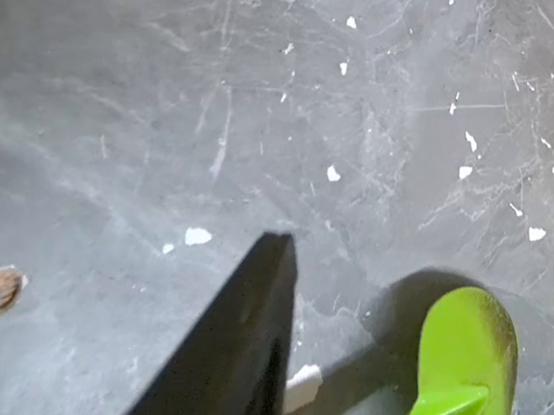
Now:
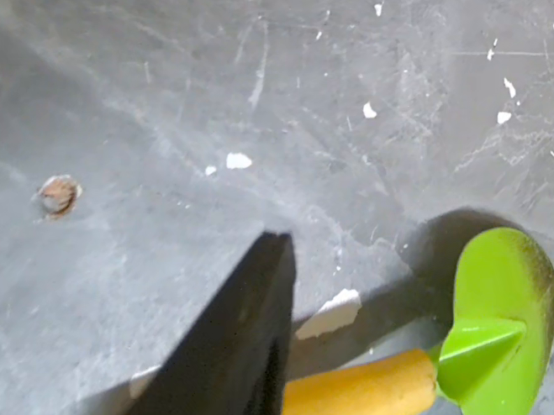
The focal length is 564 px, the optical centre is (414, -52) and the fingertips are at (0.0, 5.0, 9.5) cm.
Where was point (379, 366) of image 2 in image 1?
out of view
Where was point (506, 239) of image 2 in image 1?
[468, 298]
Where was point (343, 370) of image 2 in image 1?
out of view
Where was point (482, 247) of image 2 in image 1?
[445, 309]
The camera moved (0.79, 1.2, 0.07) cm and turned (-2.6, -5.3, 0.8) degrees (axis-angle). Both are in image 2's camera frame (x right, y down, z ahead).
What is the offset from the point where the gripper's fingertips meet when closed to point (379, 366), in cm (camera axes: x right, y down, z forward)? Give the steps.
Match in image 1: out of view, so can't triangulate
Depth by eye ~ 19.0 cm
Right of the camera ~ -1.2 cm
Down from the camera ~ 13.3 cm
From the fingertips = (right, down, depth) - fingertips = (-1.2, 13.3, 19.0) - (0.0, 5.0, 9.5) = (-1.2, 8.3, 9.5) cm
If I closed now, would that point be between the fingertips? no
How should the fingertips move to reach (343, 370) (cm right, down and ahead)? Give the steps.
Match in image 1: out of view, so can't triangulate
Depth by eye ~ 18.7 cm
Right of the camera ~ -2.4 cm
Down from the camera ~ 13.2 cm
From the fingertips = (right, down, depth) - fingertips = (-2.4, 13.2, 18.7) - (0.0, 5.0, 9.5) = (-2.4, 8.2, 9.2) cm
If I closed now, would that point be between the fingertips? no
